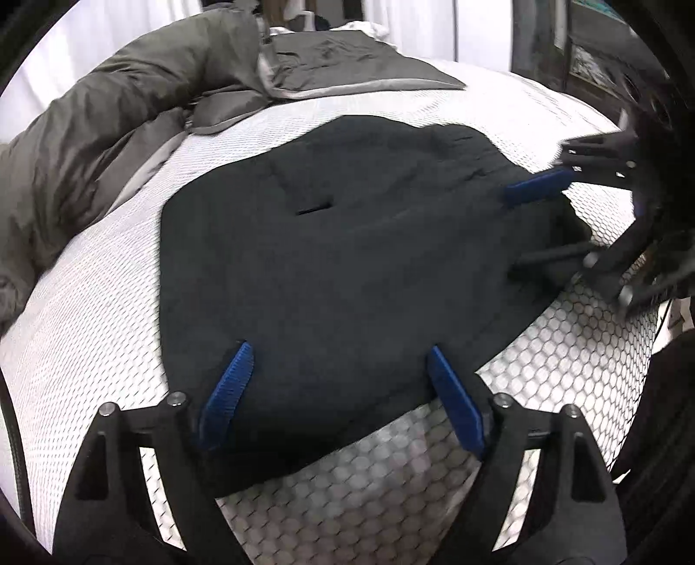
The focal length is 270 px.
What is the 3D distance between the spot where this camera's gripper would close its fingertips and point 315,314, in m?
0.025

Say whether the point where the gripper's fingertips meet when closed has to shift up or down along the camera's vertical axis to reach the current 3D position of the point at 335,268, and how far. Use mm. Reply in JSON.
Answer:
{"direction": "up", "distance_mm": 40}

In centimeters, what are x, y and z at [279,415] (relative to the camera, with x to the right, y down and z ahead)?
(-2.9, 6.6, 11.5)

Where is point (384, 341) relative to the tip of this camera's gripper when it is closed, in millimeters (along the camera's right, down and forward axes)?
(22, -3, 1)

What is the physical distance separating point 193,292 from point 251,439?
108mm

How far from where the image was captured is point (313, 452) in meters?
0.111

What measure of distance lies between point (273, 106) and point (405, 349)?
0.645m

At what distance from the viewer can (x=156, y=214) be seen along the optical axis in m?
0.321

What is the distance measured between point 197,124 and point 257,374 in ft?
2.032

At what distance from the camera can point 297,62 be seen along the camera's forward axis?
56.8cm

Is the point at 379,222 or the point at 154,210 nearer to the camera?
the point at 379,222

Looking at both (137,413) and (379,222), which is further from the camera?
(379,222)

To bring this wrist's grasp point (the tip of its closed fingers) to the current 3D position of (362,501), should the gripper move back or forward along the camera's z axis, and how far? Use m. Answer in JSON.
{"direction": "back", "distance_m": 0.035}

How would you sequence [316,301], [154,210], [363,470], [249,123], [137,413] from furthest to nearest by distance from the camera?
[249,123], [154,210], [316,301], [363,470], [137,413]

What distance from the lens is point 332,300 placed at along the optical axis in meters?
0.150

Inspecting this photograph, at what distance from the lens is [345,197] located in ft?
0.658

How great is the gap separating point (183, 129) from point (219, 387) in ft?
2.251

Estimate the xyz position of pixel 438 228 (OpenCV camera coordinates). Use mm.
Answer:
(64, -32, 165)

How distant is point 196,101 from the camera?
52.4 centimetres

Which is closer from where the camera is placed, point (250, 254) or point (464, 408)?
point (464, 408)

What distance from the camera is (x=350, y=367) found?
12.4 cm

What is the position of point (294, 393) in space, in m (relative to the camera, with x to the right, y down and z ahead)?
(-0.022, 0.055, 0.119)

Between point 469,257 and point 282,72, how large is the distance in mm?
688

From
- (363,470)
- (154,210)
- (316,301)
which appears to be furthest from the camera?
(154,210)

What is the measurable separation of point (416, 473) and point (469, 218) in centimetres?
16.0

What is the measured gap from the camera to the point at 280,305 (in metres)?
0.153

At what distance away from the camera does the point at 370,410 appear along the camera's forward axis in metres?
0.120
